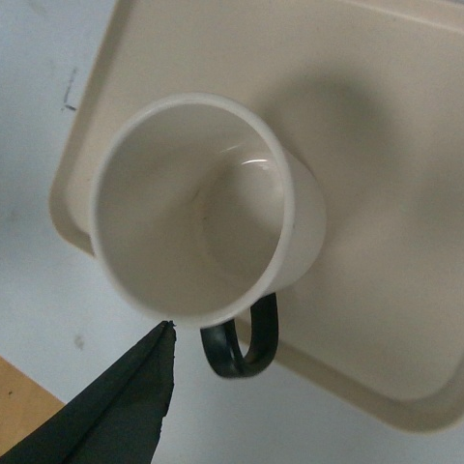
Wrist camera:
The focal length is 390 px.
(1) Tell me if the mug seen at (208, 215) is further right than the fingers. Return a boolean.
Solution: False
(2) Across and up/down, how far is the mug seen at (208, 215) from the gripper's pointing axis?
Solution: 5.8 centimeters to the left; 4.4 centimeters down.
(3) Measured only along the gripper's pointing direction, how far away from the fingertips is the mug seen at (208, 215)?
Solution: 14.8 centimeters.
